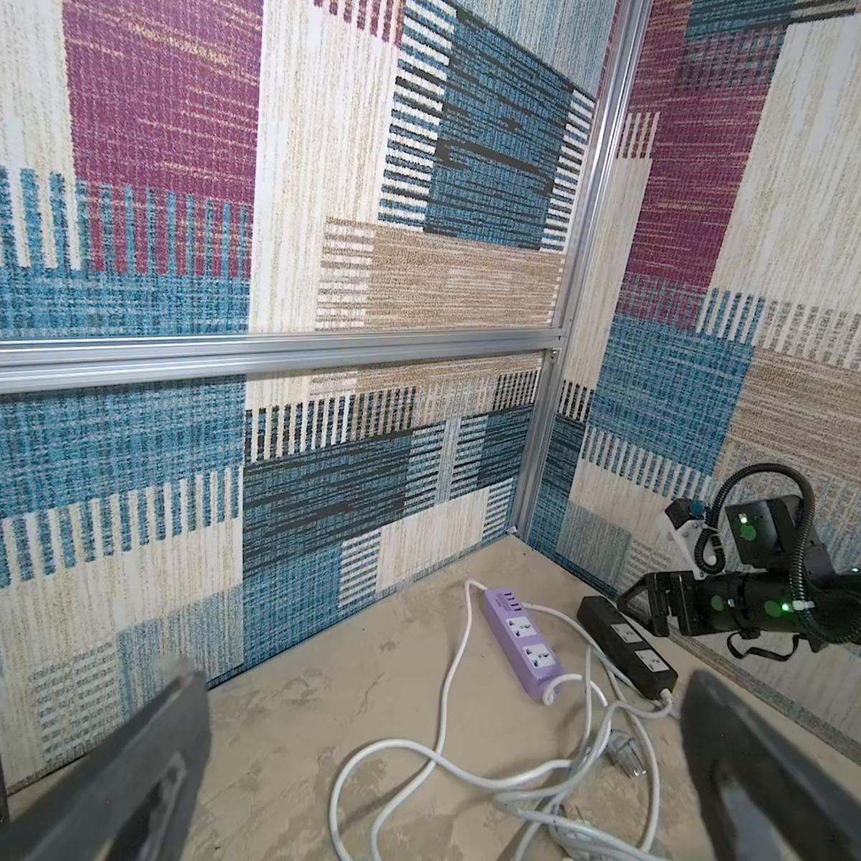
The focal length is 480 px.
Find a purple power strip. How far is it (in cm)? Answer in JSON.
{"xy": [535, 665], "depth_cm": 62.4}
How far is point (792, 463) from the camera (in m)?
0.66
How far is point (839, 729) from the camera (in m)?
0.65
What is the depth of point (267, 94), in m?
0.40
